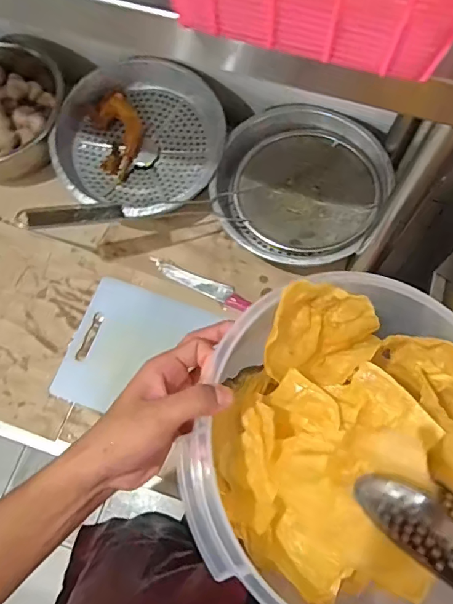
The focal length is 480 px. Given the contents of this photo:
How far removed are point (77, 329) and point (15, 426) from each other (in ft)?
0.521

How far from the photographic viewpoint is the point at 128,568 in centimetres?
58.4

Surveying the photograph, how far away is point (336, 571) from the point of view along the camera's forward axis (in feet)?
1.156

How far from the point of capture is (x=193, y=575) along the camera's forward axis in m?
0.542

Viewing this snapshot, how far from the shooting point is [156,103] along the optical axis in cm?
77.8

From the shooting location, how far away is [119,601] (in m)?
0.489

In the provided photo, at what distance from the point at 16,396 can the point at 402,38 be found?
63.6 cm

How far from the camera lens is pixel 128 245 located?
753 millimetres

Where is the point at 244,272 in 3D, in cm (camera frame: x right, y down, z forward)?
(2.8, -4.7, 74.9)

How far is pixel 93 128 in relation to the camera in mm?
765

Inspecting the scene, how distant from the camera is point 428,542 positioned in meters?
0.271

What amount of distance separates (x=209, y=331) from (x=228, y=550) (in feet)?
0.566

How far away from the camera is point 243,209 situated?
2.370ft

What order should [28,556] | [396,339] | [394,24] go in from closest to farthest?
[394,24] < [28,556] < [396,339]

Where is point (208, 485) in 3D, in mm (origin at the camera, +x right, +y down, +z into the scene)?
(-13, 131, 341)

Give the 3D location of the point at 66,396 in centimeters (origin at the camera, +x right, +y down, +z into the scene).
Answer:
(-23.0, 13.6, 69.0)

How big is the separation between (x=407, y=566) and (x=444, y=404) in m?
0.207

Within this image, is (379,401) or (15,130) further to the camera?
(15,130)

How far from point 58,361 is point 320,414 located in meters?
0.459

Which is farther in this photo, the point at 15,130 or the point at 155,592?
the point at 15,130

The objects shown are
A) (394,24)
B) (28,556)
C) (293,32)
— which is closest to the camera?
(394,24)

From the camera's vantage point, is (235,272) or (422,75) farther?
(235,272)

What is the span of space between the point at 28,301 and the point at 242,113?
44.0 cm
